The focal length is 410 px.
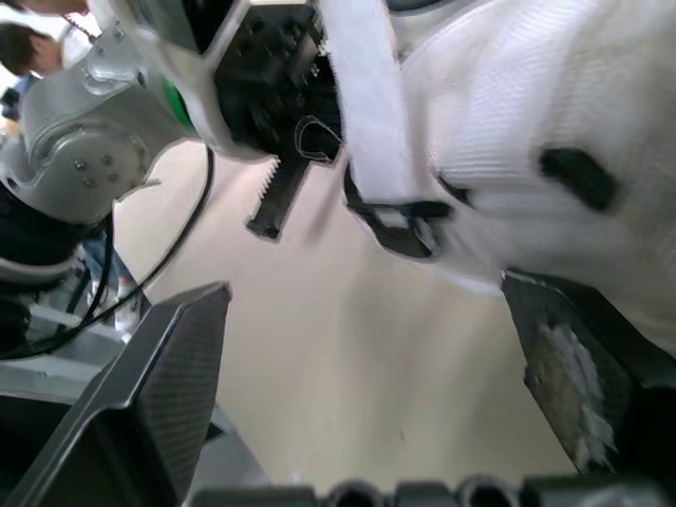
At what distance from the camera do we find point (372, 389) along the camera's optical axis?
0.156 metres

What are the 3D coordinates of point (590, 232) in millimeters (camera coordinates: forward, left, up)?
(75, -46, 4)

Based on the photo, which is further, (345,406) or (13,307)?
(13,307)

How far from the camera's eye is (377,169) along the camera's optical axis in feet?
0.347

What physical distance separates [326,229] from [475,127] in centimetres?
13.5

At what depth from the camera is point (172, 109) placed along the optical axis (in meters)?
0.176

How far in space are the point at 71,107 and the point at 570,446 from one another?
216mm

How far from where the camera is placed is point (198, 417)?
7.7 cm

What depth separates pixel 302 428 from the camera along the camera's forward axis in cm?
16.9

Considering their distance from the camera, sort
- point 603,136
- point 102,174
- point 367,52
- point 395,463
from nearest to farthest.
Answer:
point 603,136
point 367,52
point 395,463
point 102,174

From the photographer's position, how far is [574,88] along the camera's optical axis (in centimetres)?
6.3

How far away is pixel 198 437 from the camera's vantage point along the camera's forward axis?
76 millimetres

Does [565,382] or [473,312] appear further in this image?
[473,312]

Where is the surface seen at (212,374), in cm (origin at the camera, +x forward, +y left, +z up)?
(8.7, 2.7, -2.5)

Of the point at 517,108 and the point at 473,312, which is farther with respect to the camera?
the point at 473,312

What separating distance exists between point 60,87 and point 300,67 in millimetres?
121

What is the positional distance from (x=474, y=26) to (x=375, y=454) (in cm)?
13.3

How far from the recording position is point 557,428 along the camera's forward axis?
0.075 meters

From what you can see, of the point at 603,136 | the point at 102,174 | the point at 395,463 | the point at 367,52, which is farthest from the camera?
the point at 102,174

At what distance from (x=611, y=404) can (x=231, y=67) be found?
5.54 inches

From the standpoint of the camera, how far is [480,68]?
0.264 feet

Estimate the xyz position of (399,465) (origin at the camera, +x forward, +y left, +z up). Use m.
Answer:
(0.136, -0.020, -0.070)

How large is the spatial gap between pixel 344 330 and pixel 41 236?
0.165m
